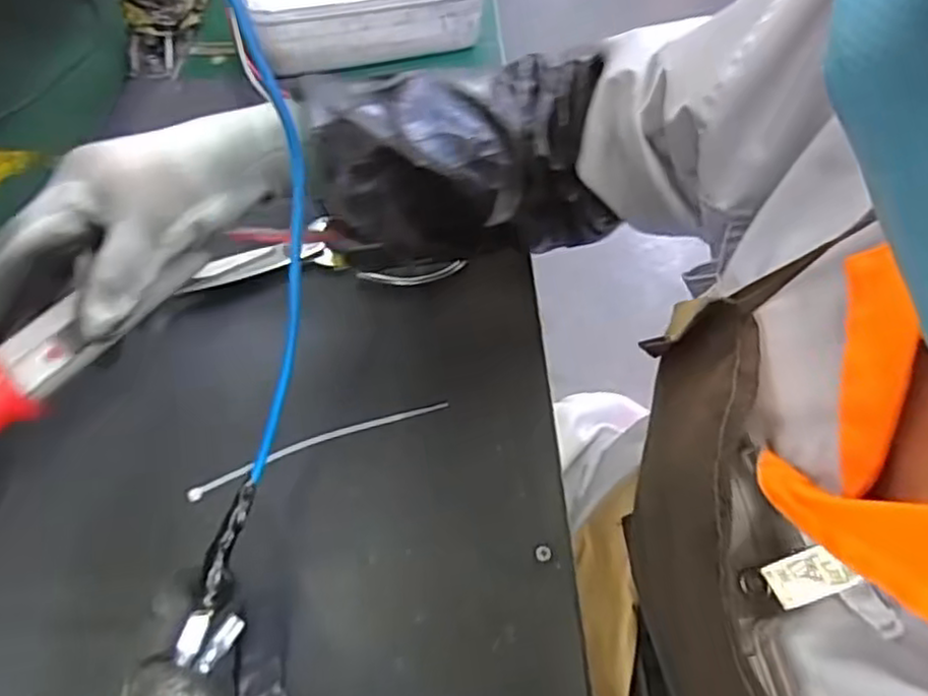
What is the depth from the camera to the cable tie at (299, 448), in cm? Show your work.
Opposite edges: (187, 496), (443, 401)
Physical span across the line of sight ≈ 15.5 cm
Apparent span = sqrt((443 - 187)^2 + (496 - 401)^2) = 273 px
Focal length ≈ 710 px
Depth = focal length * physical span / apparent span = 710 * 15.5 / 273 = 40.3 cm
